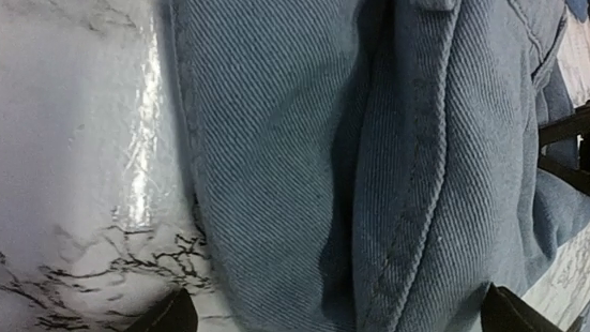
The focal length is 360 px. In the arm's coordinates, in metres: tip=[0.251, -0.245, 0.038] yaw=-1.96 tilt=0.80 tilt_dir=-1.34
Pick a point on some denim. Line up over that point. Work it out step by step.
Denim: at (367, 10)
Spot straight below the gripper: (312, 300)
Offset right in the picture ≈ 0.011 m
Offset up in the picture ≈ 0.086 m
Picture right, in the arm's axes = (cos(yaw), sin(yaw)) = (cos(-1.96), sin(-1.96)) = (-0.379, -0.925)
Picture up, in the arm's axes = (-sin(yaw), cos(yaw)) = (0.925, -0.379)
Move = offset right × picture right + offset up × picture up = 0.011 × (-0.379, -0.925) + 0.086 × (0.925, -0.379) = (0.075, -0.043) m
Goal = tip + move = (0.251, -0.245) + (0.075, -0.043) = (0.326, -0.288) m
Distance to move = √(0.075² + (-0.043)²) = 0.086 m
Lined up before the move (within 0.02 m)? 0.086 ≥ 0.02, so no
